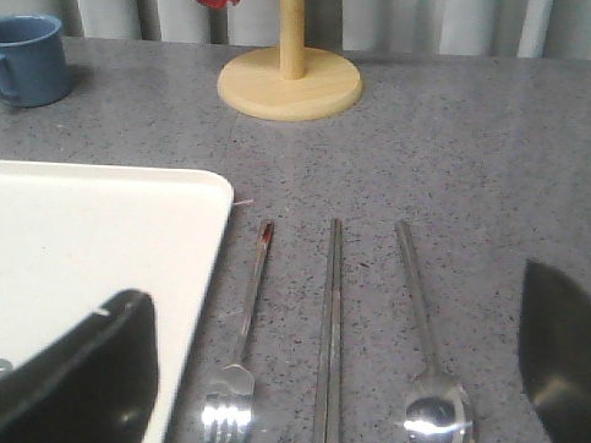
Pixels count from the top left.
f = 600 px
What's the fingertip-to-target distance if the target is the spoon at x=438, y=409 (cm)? About 23.7 cm.
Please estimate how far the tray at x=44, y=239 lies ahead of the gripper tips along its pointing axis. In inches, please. 10.9 in more.
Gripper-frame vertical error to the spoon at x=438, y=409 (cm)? It's 16.6 cm down.
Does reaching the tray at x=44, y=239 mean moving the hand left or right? Left, I think.
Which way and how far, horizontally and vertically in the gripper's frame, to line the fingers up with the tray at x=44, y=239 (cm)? Move 20.3 cm left and 12.6 cm down.
